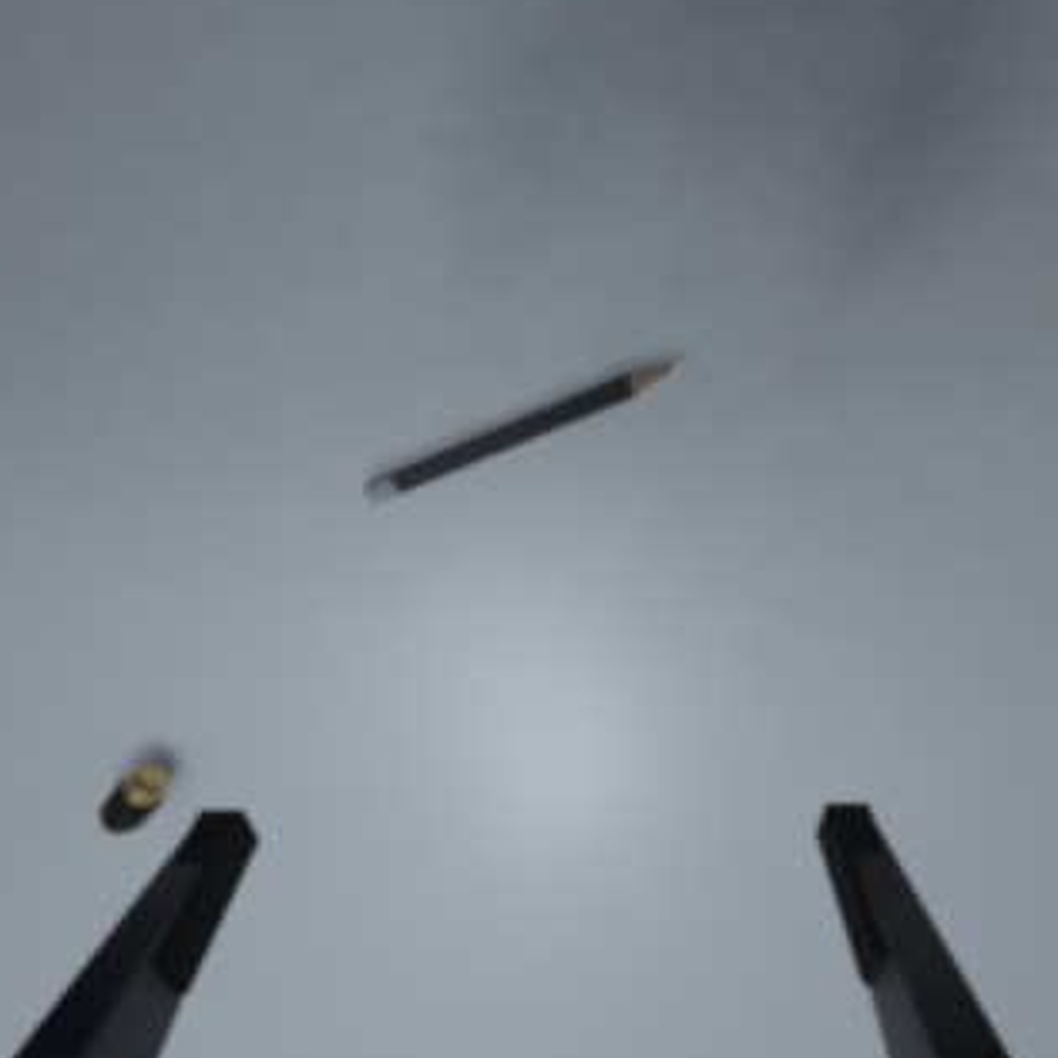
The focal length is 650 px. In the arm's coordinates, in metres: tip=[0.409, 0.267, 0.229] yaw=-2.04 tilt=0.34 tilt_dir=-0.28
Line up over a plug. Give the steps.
Plug: at (136, 801)
Where the gripper would land: (596, 579)
Offset right in the image ≈ -0.210 m
Offset up in the image ≈ -0.102 m
Image right, in the arm's axes = (cos(yaw), sin(yaw)) = (cos(-2.04), sin(-2.04)) = (-0.452, -0.892)
Image up, in the arm's axes = (-sin(yaw), cos(yaw)) = (0.892, -0.452)
Move = offset right × image right + offset up × image up = -0.210 × (-0.452, -0.892) + (-0.102) × (0.892, -0.452) = (0.004, 0.233) m
Target = tip + move = (0.409, 0.267) + (0.004, 0.233) = (0.413, 0.500) m
Distance to move = √(0.004² + 0.233²) = 0.233 m
Lined up before the move (within 0.02 m)? 0.233 ≥ 0.02, so no
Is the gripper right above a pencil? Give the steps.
Pencil: at (515, 434)
Where the gripper would land: (596, 579)
Offset right in the image ≈ -0.029 m
Offset up in the image ≈ 0.059 m
Image right, in the arm's axes = (cos(yaw), sin(yaw)) = (cos(-2.04), sin(-2.04)) = (-0.452, -0.892)
Image up, in the arm's axes = (-sin(yaw), cos(yaw)) = (0.892, -0.452)
Move = offset right × image right + offset up × image up = -0.029 × (-0.452, -0.892) + 0.059 × (0.892, -0.452) = (0.066, -0.001) m
Target = tip + move = (0.409, 0.267) + (0.066, -0.001) = (0.475, 0.266) m
Distance to move = √(0.066² + (-0.001)²) = 0.066 m
Lined up (within 0.02 m)? 0.066 ≥ 0.02, so no
